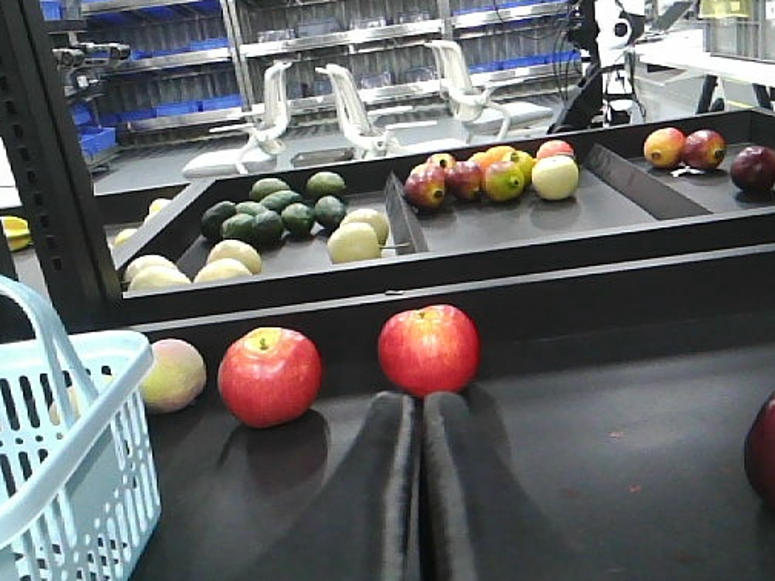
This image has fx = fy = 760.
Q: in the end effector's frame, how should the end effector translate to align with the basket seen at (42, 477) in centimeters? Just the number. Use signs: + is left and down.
19.7, 18.2
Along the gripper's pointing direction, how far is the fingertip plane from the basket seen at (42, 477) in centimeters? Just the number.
24.1
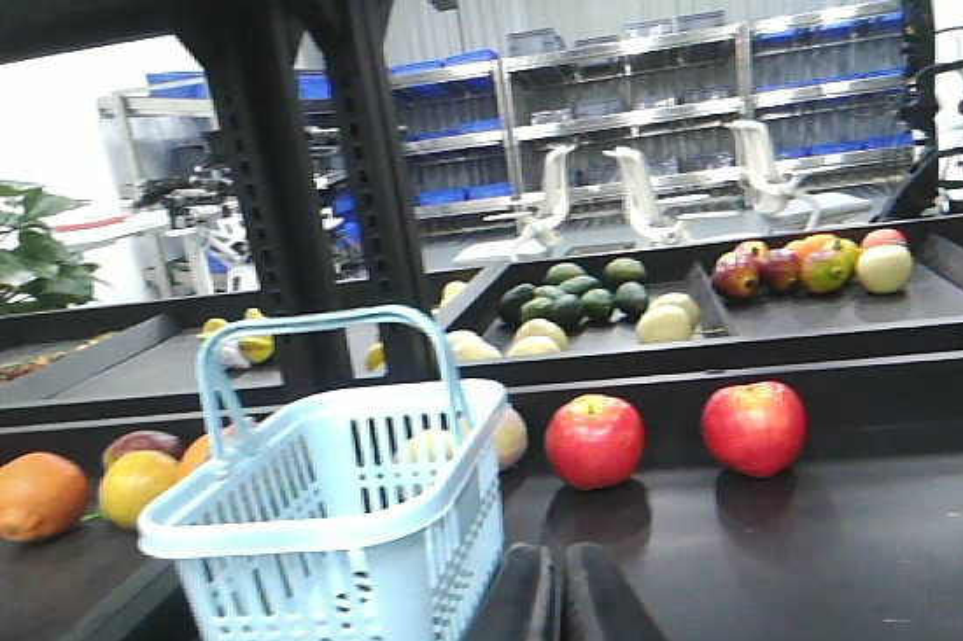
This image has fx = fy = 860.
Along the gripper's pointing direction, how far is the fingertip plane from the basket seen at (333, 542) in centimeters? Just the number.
33.1
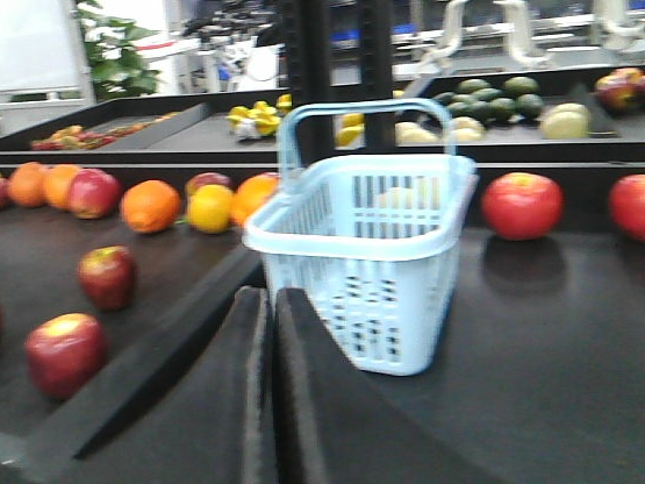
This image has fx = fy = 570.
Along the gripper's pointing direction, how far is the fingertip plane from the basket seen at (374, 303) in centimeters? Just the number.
35.1
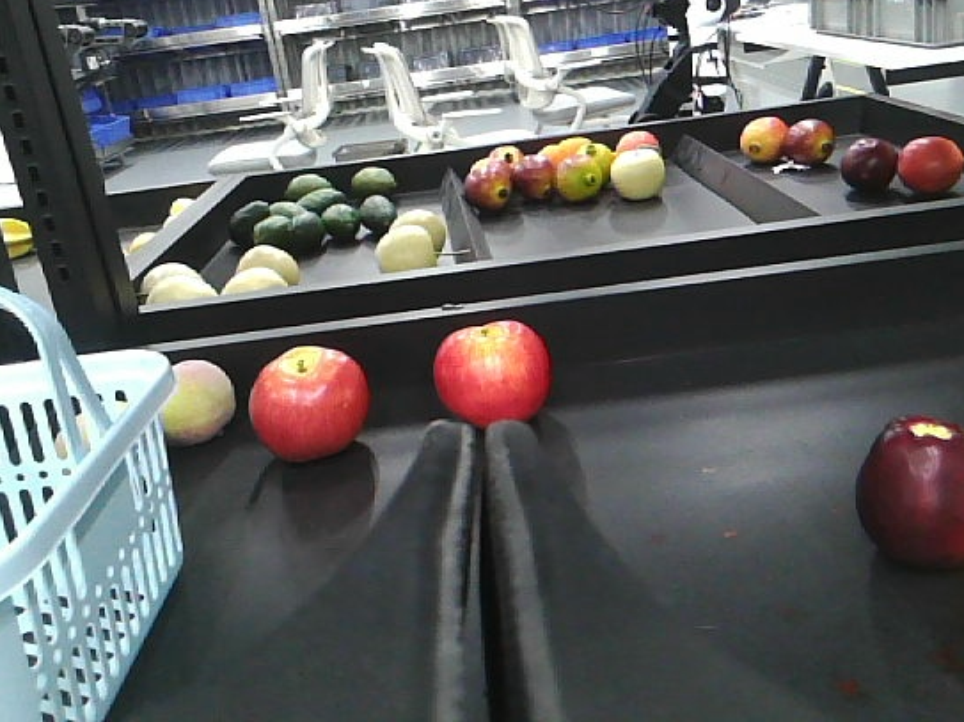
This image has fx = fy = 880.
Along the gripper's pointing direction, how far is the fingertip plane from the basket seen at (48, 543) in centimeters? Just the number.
23.5
